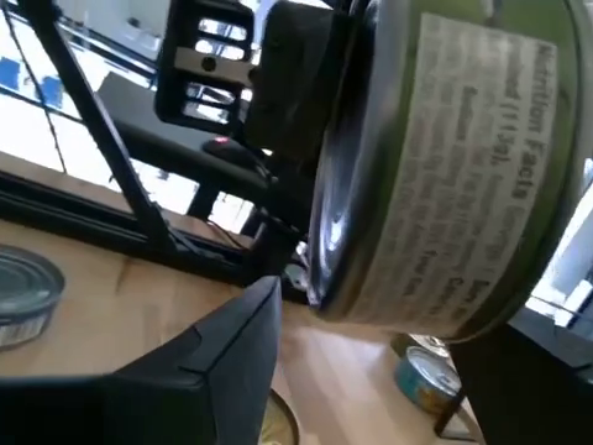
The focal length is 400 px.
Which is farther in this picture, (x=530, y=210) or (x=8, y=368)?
(x=8, y=368)

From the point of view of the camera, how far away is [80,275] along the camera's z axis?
0.396m

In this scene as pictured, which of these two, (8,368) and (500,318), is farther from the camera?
(8,368)

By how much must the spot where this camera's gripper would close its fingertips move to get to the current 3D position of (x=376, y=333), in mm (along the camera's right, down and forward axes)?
(99, 145, 478)

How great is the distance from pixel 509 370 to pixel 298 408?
0.321 m

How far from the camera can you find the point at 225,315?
0.081 m

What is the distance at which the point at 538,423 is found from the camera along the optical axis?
0.204 feet

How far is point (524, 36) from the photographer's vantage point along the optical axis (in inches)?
2.33

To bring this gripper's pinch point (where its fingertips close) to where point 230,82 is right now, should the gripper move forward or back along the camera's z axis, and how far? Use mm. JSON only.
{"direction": "forward", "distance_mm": 65}

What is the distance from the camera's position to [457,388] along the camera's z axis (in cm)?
46.3

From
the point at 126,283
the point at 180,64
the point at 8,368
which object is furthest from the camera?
the point at 126,283

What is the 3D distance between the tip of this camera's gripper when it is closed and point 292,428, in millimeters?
272

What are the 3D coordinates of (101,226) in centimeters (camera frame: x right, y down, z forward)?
(-21.5, 0.5, 46.3)

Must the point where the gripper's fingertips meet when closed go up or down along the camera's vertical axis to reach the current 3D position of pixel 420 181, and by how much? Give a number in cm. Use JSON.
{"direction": "up", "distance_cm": 2.5}

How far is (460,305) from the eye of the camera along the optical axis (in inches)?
2.75

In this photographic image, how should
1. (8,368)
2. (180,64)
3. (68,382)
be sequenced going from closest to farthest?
1. (68,382)
2. (180,64)
3. (8,368)

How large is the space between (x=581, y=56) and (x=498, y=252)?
0.033 m

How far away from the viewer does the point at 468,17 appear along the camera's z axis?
0.196 feet

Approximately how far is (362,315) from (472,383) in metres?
0.034

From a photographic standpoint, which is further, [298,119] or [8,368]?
[8,368]

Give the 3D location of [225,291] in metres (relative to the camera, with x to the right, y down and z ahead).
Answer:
(-0.085, 0.084, 0.497)

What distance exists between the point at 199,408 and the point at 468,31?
0.068 m

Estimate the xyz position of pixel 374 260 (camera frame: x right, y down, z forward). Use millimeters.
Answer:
(13, 6, 66)

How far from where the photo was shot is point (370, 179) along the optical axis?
0.200ft

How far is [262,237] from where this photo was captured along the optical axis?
522mm

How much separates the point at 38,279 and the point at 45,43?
8.12 inches
